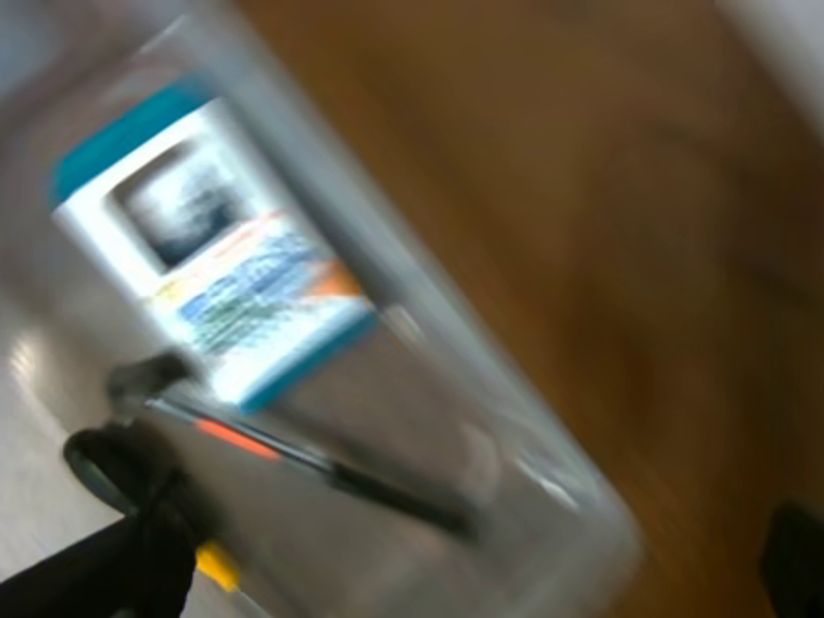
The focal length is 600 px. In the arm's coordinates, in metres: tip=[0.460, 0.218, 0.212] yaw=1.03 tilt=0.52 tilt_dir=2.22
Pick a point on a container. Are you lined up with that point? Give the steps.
Container: at (380, 593)
Going straight down, the gripper lands at: (387, 418)
Gap right in the picture ≈ -0.002 m
Gap up in the picture ≈ -0.090 m
Picture right, in the arm's axes = (cos(yaw), sin(yaw)) = (cos(1.03), sin(1.03)) = (0.515, 0.857)
Picture up, in the arm's axes = (-sin(yaw), cos(yaw)) = (-0.857, 0.515)
Move = gap right · picture right + gap up · picture up = -0.002 · (0.515, 0.857) + (-0.090) · (-0.857, 0.515) = (0.076, -0.048) m
Goal = tip + move = (0.460, 0.218) + (0.076, -0.048) = (0.536, 0.170) m
Distance to move = √(0.076² + (-0.048)²) = 0.090 m
Lined up (within 0.02 m)? 0.090 ≥ 0.02, so no
